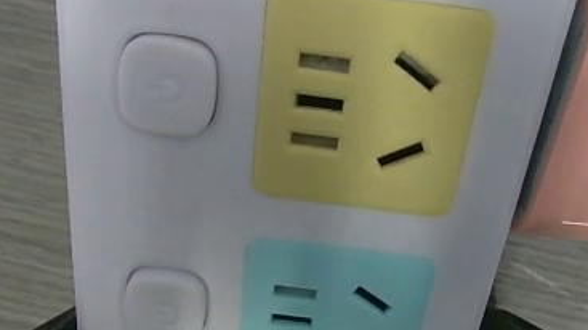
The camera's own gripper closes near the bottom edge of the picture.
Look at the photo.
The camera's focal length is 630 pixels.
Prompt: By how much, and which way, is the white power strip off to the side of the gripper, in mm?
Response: 1 millimetre to the right

